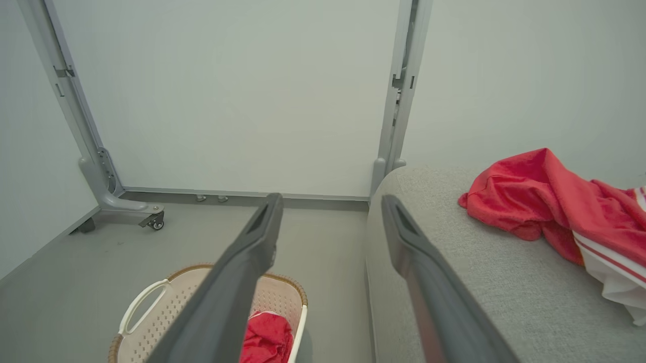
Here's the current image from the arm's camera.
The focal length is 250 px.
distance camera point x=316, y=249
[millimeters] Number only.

768

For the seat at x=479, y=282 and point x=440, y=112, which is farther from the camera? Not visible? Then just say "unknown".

point x=440, y=112

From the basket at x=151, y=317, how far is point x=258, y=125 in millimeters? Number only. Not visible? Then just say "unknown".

557

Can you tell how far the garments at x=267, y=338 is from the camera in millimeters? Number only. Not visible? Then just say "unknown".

449

